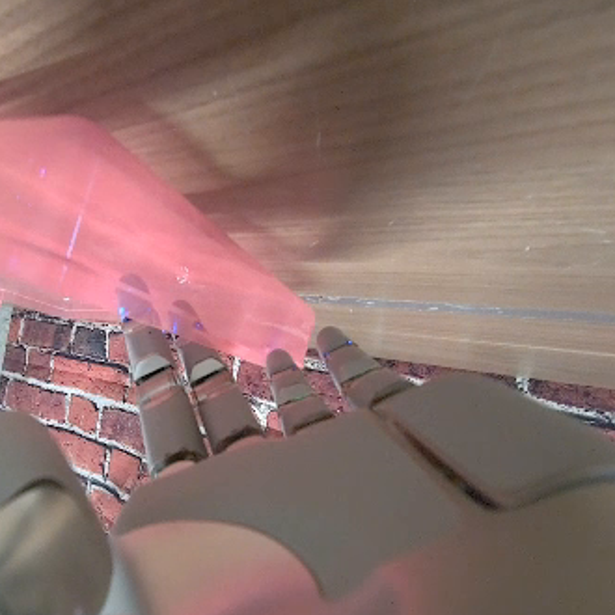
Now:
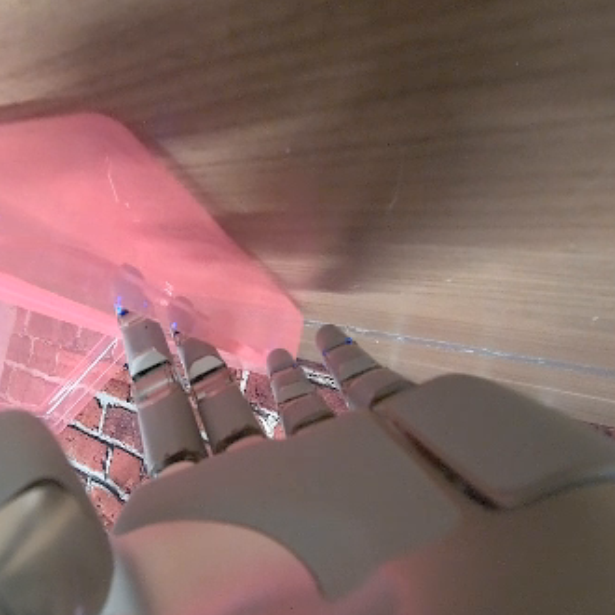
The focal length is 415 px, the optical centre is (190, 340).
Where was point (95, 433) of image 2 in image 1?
[93, 436]
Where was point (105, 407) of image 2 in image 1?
[101, 409]
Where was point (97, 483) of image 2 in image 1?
[97, 486]
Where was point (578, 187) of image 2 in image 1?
[473, 99]
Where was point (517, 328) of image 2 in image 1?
[471, 274]
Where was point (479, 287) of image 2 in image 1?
[425, 229]
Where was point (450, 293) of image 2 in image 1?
[401, 240]
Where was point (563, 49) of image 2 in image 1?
out of view
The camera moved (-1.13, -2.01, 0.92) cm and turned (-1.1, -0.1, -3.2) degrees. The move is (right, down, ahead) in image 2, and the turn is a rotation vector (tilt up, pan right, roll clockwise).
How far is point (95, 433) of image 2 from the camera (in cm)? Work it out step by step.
Same point in image 1: (93, 436)
Lens distortion: small, but non-square pixels can throw off triangulation
Depth by eye ≈ 81.0 cm
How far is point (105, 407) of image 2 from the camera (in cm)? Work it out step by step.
Same point in image 1: (101, 409)
Lens distortion: small
Without the rotation = (101, 409) rotated by (1.1, 0.1, 3.2) degrees = (99, 396)
Shift in y = 396 - 407 = -11 px
Pixels from centre = 396 - 340 = 56 px
Depth = (focal length * move down - pixels from centre * move ahead) / shift = (415 * (-2.01) - 56 * 0.92) / (-11) = (-834.15 - 51.52) / (-11) = -885.67 / (-11) = 80.5 cm
